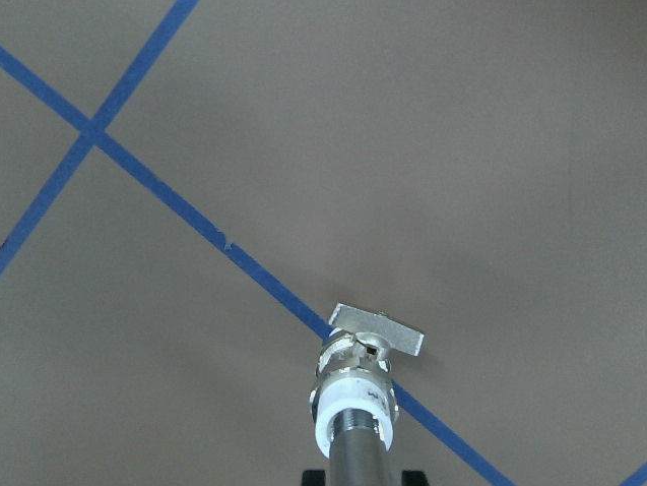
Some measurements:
Operator: Tell me how far into the scene the point at 457,288 sits, measured from the camera. Report lengths in cm.
Robot: ~28.4 centimeters
Operator: Tell me how far into the scene the point at 459,445 sits, measured from the camera. Report lengths in cm.
Robot: ~30.1 centimeters
Operator: Tell me how far into the scene the point at 537,323 sits, measured from the camera. Report lengths in cm.
Robot: ~28.5 centimeters
Operator: Tell me how far into the scene the point at 9,54 sits, measured from the camera. Report lengths in cm.
Robot: ~27.4 centimeters
Operator: Tell me how far into the scene the point at 225,117 sits, measured from the camera. Report lengths in cm.
Robot: ~27.4 centimeters
Operator: Tell me how far into the scene the point at 405,336 sits, measured from the camera. Report lengths in cm.
Robot: ~25.0 centimeters
